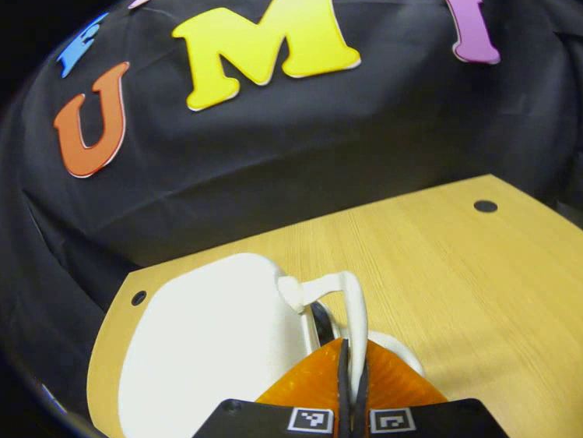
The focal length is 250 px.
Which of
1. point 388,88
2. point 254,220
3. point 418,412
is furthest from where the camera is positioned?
point 254,220

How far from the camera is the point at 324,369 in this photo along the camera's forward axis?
97mm

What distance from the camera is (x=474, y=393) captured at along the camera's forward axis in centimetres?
13.2

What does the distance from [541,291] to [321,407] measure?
0.34 m

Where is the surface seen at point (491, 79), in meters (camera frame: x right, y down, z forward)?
(0.416, -0.391, 0.340)

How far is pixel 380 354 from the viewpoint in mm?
104

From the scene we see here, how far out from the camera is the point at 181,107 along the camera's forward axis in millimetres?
409

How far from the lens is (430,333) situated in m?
0.22

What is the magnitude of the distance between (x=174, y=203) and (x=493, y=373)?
624 mm

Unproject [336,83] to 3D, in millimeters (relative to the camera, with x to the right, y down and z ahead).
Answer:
(63, -284, 389)

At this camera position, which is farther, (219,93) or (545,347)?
(219,93)

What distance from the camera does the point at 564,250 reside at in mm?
205

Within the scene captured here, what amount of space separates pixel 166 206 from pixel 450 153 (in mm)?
642

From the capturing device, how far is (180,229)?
0.53 meters

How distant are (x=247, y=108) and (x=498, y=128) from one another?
0.57 meters

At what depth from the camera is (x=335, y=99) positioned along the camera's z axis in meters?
0.40

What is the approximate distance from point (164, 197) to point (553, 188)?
1.08m

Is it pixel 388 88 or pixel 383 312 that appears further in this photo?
pixel 388 88

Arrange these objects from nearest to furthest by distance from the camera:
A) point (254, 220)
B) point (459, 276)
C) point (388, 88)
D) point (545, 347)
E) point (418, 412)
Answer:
1. point (418, 412)
2. point (545, 347)
3. point (459, 276)
4. point (388, 88)
5. point (254, 220)

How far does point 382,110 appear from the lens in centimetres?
40.9

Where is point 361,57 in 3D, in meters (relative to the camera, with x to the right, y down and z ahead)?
(0.101, -0.348, 0.358)

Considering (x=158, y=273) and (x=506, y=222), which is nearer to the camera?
(x=506, y=222)

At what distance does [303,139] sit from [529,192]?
2.239ft
